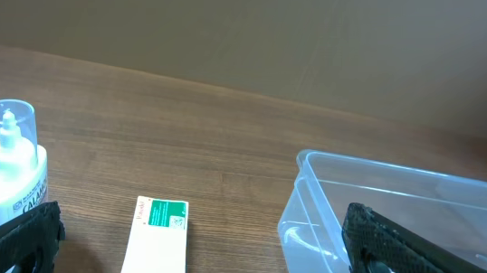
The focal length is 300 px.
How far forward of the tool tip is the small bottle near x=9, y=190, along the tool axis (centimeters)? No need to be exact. 7cm more.
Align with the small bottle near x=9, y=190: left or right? Looks like left.
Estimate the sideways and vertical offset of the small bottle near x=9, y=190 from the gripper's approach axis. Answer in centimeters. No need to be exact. Move the gripper 12cm to the left and 5cm down.
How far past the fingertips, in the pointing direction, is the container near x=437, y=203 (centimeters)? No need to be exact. About 18cm along the axis.
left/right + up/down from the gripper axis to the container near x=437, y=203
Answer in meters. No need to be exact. The alignment correction needed for the container near x=437, y=203 in the end effector's frame is 0.26m to the right and 0.16m down.
